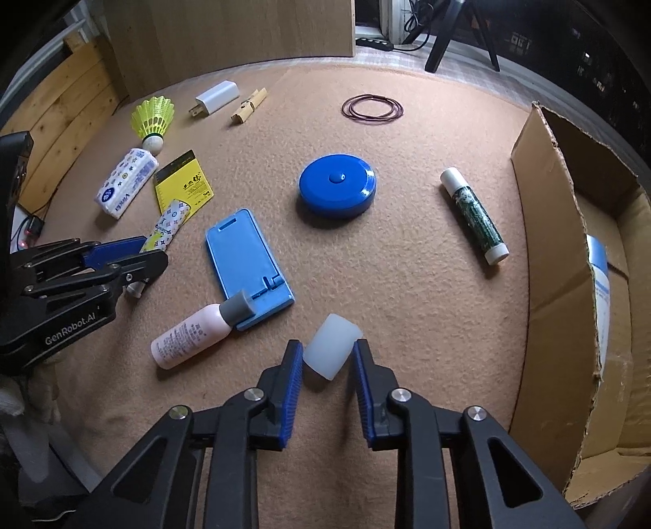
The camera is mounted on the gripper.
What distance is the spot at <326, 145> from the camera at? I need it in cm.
18.1 centimeters
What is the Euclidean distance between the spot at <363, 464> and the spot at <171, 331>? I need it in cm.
13.0 centimeters
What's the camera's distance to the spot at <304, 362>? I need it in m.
0.128 meters
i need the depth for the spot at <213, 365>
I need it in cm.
13.3 centimeters
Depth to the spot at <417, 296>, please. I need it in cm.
13.4 centimeters
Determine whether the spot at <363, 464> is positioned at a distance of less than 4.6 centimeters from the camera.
no
